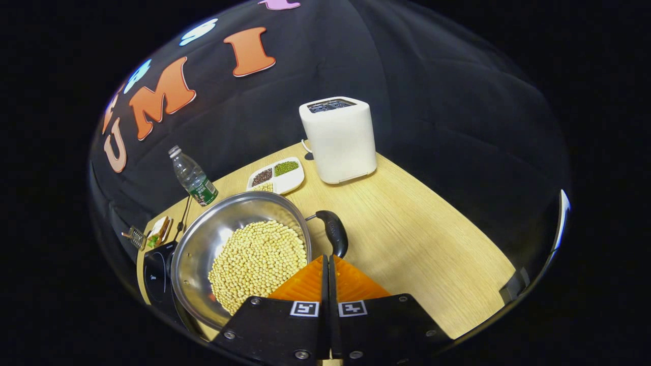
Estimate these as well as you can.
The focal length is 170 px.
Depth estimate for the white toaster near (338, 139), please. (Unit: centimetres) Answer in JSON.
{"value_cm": 24.4}
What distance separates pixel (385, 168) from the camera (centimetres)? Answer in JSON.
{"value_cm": 31.8}
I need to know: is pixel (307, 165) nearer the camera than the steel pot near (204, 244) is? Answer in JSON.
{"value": false}
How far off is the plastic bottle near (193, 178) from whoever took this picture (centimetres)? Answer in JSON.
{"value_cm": 24.7}
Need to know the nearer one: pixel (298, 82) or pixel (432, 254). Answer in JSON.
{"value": "pixel (432, 254)"}
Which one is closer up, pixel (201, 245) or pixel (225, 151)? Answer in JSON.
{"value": "pixel (201, 245)"}
